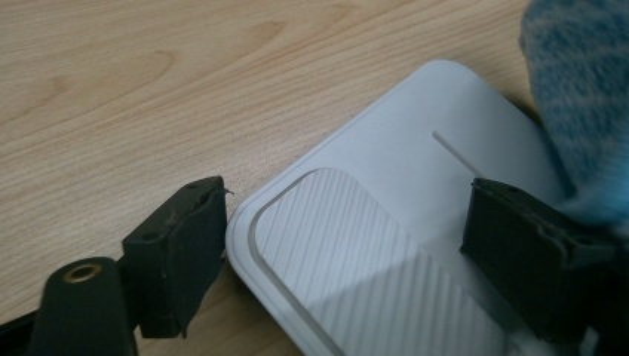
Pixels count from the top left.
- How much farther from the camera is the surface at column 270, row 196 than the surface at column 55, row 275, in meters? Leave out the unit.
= 0.046
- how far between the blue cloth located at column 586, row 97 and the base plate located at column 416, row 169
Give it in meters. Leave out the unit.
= 0.047
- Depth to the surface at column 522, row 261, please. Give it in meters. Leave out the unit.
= 0.071
